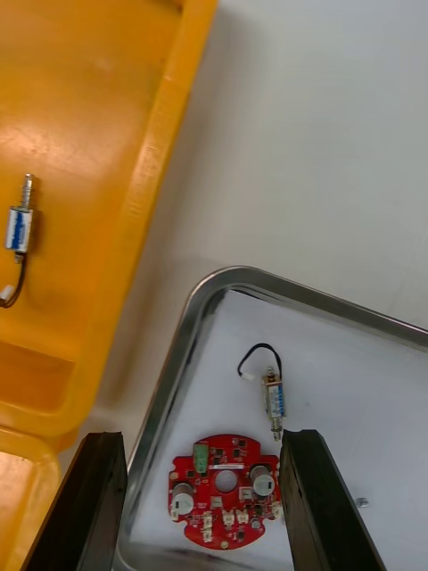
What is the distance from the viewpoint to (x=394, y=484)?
299 mm

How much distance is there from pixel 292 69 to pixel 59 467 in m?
0.313

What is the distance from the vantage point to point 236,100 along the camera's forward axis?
0.840 ft

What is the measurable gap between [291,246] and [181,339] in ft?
0.362

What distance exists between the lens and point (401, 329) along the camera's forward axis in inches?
9.99

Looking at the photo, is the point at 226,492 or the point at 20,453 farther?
the point at 226,492

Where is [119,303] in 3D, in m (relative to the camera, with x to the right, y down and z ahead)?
(-0.049, 0.015, 0.200)

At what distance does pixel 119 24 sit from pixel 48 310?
0.210 meters

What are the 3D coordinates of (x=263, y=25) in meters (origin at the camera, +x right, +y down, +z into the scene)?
(0.042, -0.182, 0.251)

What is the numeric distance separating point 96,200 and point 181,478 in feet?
0.737

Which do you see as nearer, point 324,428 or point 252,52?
point 252,52

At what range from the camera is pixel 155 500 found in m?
0.280

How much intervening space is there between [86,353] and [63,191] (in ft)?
0.401

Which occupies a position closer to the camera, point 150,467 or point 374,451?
point 150,467

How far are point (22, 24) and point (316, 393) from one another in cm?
34.7

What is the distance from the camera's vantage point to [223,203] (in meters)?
0.264

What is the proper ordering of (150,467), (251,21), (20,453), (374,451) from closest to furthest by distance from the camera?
(20,453) < (251,21) < (150,467) < (374,451)

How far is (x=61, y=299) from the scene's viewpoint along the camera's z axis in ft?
0.860

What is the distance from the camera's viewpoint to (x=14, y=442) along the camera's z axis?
0.206 meters

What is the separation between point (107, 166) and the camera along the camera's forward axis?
253 millimetres

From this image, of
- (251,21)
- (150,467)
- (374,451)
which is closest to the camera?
(251,21)

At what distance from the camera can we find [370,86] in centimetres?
26.1

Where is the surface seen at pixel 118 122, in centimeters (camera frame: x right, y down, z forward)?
(-6.3, -11.0, 24.9)
